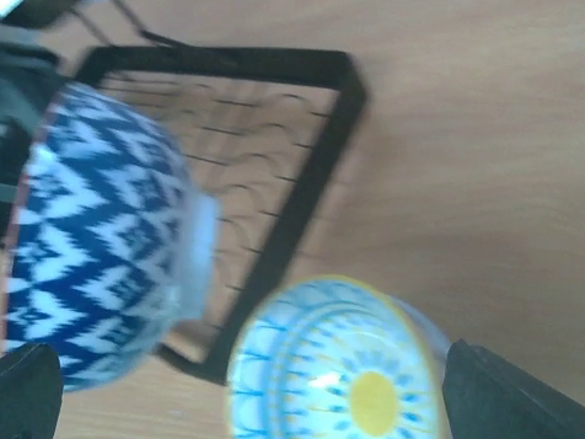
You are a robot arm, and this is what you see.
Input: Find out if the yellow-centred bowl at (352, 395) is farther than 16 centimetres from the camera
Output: Yes
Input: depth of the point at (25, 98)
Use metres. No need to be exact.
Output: 0.21 metres
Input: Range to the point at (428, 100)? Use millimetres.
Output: 430 millimetres
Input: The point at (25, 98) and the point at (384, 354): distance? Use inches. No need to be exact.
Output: 8 inches
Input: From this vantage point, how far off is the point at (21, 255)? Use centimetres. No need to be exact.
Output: 12 centimetres
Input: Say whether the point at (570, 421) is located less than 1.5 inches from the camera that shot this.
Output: No
